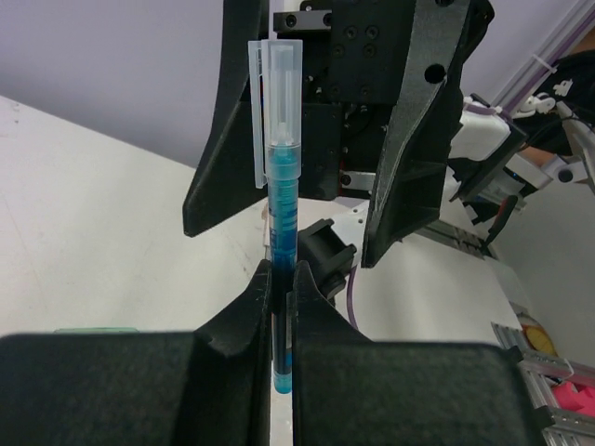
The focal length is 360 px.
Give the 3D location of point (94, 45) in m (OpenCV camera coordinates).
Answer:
(-0.340, -0.293, 0.584)

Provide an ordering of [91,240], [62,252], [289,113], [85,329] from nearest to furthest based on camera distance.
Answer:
[289,113] → [85,329] → [62,252] → [91,240]

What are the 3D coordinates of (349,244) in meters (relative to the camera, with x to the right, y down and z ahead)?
(0.058, 0.024, 0.456)

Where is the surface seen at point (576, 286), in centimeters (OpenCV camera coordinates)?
(177.9, 39.6, 232.8)

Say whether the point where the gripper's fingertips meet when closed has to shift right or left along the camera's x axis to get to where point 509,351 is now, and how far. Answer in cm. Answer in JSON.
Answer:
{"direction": "right", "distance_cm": 2.8}

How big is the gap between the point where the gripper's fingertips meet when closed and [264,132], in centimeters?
6.1

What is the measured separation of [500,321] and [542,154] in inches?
14.28

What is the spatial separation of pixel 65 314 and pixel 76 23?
45.7cm

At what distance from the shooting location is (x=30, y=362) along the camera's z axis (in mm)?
32

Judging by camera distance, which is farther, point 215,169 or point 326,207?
point 326,207

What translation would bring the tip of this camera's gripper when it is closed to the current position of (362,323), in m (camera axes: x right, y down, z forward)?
(0.104, 0.136, 0.442)

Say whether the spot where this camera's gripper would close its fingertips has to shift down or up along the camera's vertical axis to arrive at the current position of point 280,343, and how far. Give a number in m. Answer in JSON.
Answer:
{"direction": "down", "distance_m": 0.024}

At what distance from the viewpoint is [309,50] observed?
0.596ft

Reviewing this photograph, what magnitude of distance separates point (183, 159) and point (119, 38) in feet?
0.752

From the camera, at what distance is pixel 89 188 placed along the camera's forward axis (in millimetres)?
538

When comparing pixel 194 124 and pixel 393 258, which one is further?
pixel 393 258

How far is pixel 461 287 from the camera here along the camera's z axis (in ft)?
2.670

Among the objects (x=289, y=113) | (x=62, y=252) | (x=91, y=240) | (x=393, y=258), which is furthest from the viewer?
(x=393, y=258)

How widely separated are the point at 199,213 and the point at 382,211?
0.235ft

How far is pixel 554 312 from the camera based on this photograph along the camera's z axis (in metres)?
2.412

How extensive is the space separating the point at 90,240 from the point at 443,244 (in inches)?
30.48

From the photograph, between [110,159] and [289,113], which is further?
[110,159]

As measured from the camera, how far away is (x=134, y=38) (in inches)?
22.82

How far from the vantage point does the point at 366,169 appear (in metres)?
0.190

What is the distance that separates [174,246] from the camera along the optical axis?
0.534 m

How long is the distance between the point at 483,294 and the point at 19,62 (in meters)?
1.021

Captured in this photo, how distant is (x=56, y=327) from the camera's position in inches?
15.23
